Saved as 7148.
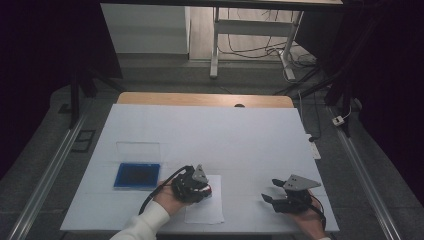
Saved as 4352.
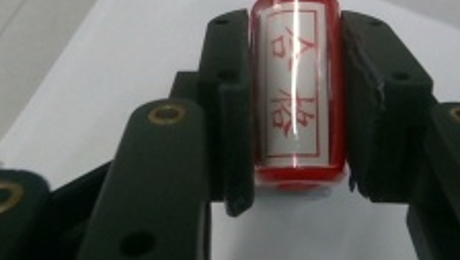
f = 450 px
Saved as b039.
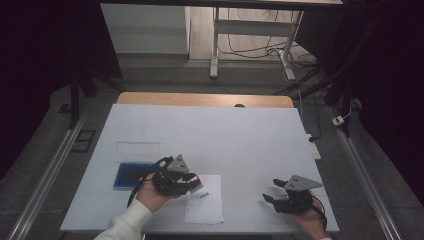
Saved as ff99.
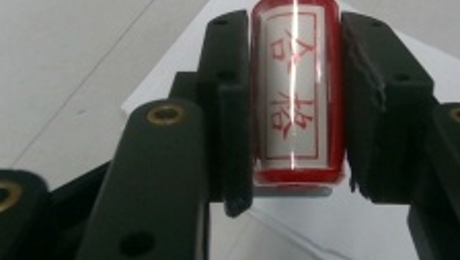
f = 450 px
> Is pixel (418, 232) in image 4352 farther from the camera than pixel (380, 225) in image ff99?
No
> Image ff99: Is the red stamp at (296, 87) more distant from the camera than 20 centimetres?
No
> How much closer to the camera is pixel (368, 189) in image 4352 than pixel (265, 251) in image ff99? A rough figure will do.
9 centimetres
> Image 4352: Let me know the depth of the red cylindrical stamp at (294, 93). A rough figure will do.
10 centimetres
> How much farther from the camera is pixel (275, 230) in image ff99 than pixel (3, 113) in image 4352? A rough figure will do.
3 centimetres
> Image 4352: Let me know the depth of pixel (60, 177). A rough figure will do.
14 centimetres
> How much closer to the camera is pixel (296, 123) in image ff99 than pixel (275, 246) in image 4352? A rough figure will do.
3 centimetres
